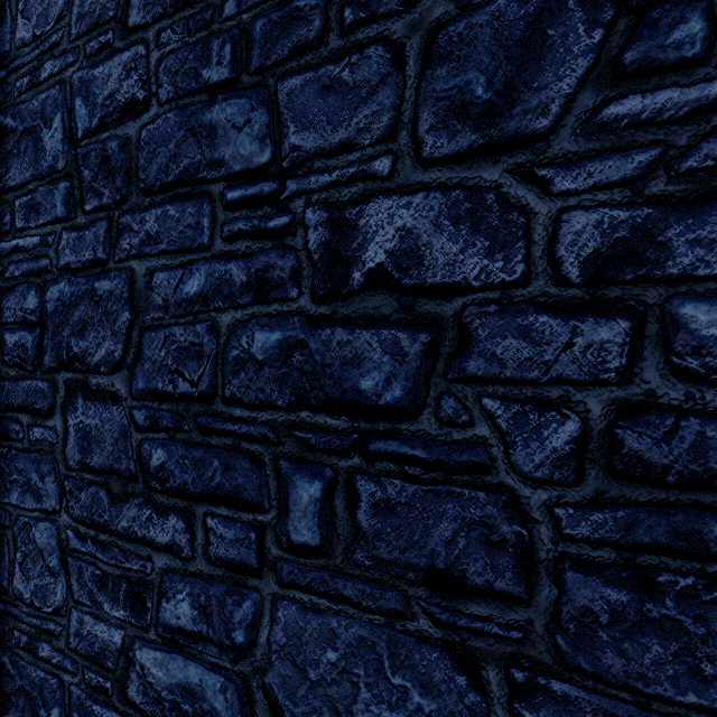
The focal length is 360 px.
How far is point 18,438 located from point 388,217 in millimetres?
2680

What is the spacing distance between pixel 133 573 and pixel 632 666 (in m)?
2.13

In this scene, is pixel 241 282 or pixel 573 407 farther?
pixel 241 282

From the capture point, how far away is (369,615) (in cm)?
135

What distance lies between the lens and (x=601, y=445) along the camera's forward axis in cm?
106

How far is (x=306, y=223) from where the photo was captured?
1463 millimetres

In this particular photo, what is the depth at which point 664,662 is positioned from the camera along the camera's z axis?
100 cm

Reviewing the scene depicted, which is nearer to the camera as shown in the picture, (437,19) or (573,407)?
(573,407)

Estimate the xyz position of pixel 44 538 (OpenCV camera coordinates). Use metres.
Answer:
(-1.90, 1.09, 2.17)

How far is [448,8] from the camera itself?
4.08ft

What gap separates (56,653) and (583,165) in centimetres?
354

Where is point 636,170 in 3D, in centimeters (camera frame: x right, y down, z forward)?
(80, -54, 103)

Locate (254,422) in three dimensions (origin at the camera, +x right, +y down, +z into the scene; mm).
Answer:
(-451, 280, 1560)

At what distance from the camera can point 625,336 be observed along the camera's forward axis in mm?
1041

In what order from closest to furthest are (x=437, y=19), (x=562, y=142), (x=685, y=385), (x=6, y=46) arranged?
1. (x=685, y=385)
2. (x=562, y=142)
3. (x=437, y=19)
4. (x=6, y=46)

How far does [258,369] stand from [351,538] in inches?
30.8

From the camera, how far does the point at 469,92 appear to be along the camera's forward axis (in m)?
1.21

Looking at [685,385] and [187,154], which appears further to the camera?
[187,154]

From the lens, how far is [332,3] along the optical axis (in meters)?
1.42

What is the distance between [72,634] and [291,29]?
3.30 meters

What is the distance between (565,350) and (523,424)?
10.3 inches

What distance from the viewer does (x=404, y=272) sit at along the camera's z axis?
130cm

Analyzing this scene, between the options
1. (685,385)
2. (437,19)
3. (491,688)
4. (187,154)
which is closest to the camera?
(685,385)
